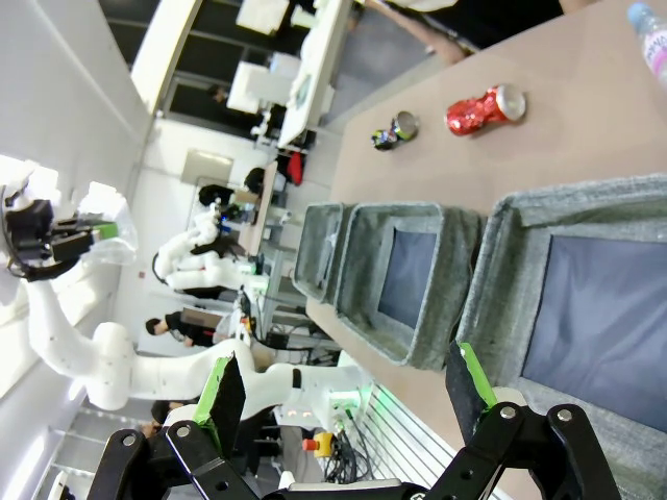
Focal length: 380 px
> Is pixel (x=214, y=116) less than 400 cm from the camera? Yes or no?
no
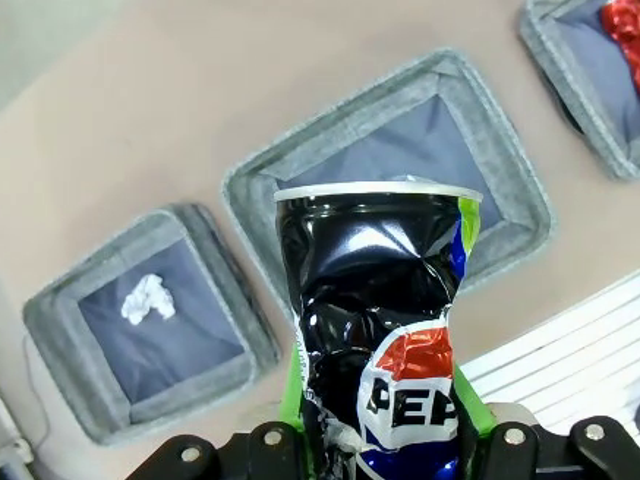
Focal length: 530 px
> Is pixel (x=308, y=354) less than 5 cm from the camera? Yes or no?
no
